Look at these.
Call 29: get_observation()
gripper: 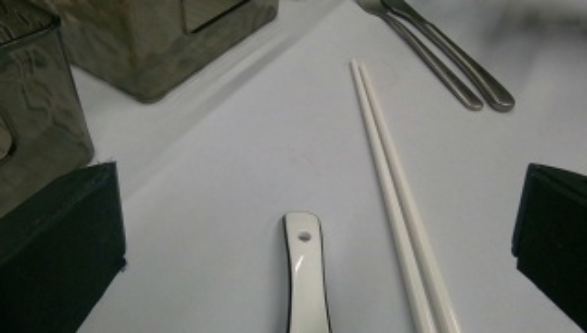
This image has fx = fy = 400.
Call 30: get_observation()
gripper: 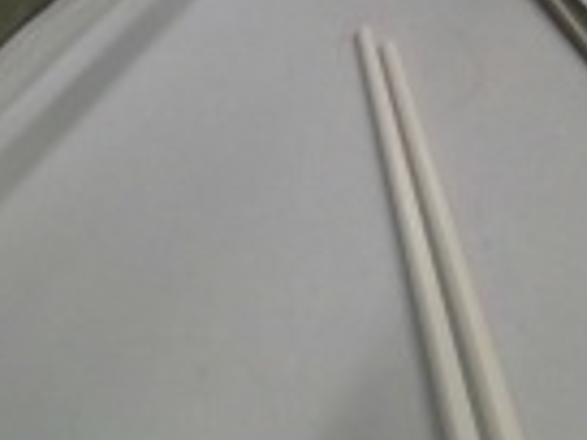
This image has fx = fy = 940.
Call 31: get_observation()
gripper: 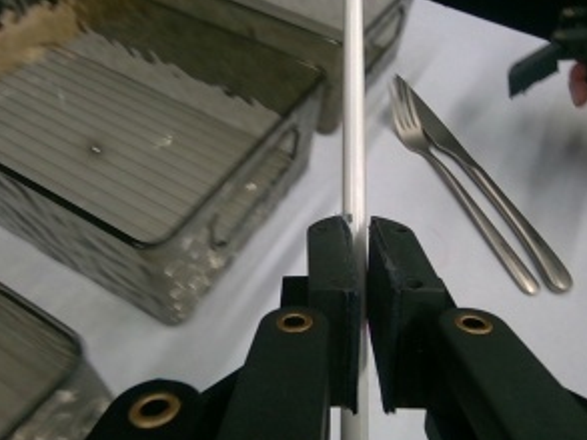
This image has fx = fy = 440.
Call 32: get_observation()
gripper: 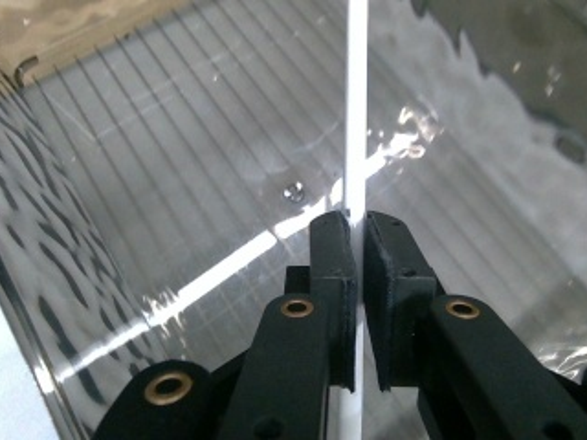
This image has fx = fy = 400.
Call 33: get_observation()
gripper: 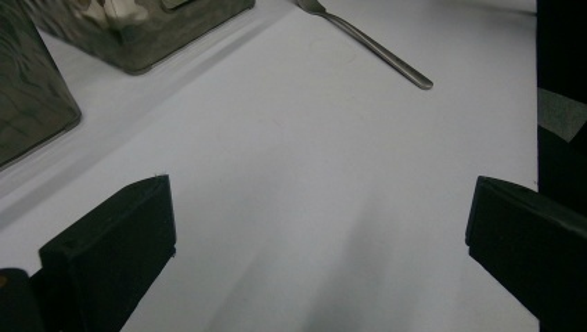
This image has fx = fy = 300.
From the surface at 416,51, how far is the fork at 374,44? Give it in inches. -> ~1.6 inches.
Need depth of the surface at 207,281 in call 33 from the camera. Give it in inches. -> ~5.2 inches.
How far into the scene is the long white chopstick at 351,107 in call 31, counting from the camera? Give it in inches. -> ~5.2 inches.
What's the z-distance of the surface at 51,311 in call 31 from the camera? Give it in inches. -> ~9.2 inches.
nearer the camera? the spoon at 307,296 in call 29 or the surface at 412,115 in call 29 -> The spoon at 307,296 in call 29.
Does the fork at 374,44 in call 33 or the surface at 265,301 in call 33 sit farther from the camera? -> The fork at 374,44 in call 33.
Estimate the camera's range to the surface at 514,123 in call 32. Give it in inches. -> ~6.9 inches.
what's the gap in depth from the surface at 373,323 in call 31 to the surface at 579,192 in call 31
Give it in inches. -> ~9.0 inches.
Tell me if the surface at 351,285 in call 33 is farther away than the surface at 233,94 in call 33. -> Nope.
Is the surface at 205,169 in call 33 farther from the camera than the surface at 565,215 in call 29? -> Yep.
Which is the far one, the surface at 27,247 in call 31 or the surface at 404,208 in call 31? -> The surface at 404,208 in call 31.
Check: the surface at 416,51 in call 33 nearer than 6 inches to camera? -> Nope.
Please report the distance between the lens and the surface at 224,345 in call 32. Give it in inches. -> ~6.0 inches.
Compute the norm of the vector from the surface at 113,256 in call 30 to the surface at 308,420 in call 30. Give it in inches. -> ~2.2 inches.
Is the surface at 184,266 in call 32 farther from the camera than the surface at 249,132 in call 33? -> Nope.
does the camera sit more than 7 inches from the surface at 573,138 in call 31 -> Yep.
